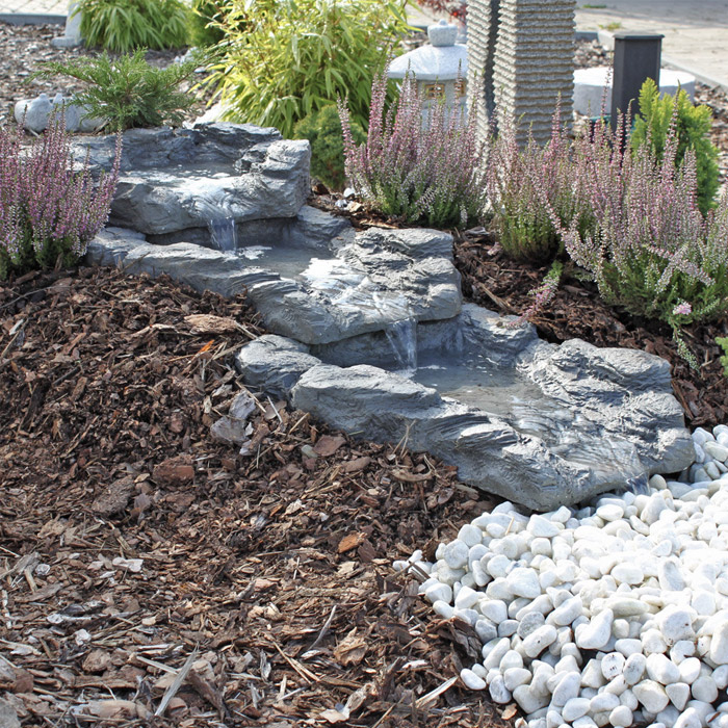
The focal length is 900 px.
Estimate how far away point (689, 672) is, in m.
2.543
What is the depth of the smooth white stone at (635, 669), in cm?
256.4
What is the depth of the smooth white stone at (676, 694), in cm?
251.8
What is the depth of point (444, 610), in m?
2.852
